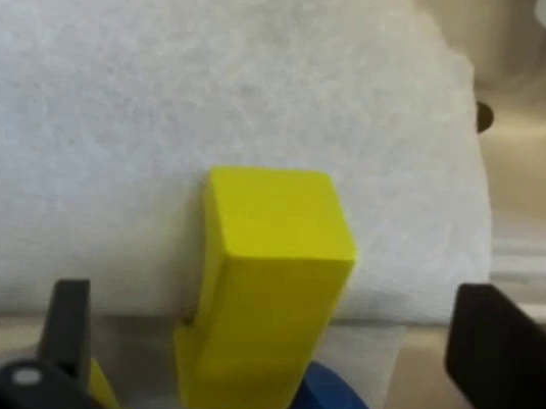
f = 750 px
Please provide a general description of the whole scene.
A yellow, angular object stands near the centre and bottom of the view, in front of a soft-looking white material. Part of a blue rounded object is visible beside it, and dark gripper fingers appear at the lower left and right. A beige surface can be seen along the right side.
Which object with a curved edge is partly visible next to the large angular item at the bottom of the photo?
A blue object
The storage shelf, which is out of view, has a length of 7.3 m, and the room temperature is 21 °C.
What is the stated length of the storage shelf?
The stated length of the storage shelf is 7.3 m.
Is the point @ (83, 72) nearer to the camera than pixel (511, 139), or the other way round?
point @ (83, 72)
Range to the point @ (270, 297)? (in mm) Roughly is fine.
168
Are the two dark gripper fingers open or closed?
The gripper fingers are open, with a wide gap between them.
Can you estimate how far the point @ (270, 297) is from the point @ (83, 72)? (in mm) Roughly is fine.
66
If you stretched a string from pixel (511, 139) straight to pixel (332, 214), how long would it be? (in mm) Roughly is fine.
80
